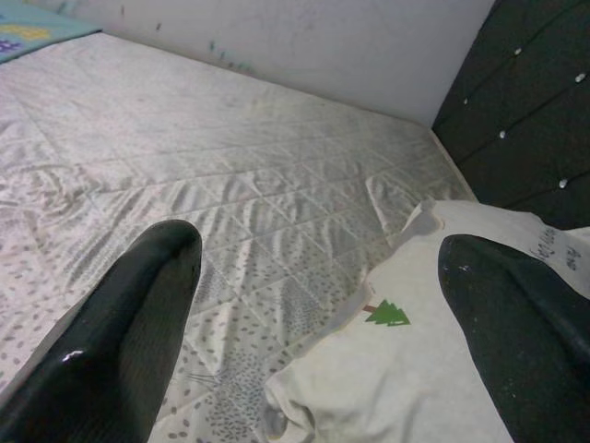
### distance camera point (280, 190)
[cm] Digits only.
78.6

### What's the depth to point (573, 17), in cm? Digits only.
83.2

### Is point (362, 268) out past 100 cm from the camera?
No

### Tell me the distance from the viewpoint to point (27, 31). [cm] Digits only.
106.4

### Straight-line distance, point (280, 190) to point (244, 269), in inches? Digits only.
10.0

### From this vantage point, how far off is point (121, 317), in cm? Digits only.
6.1

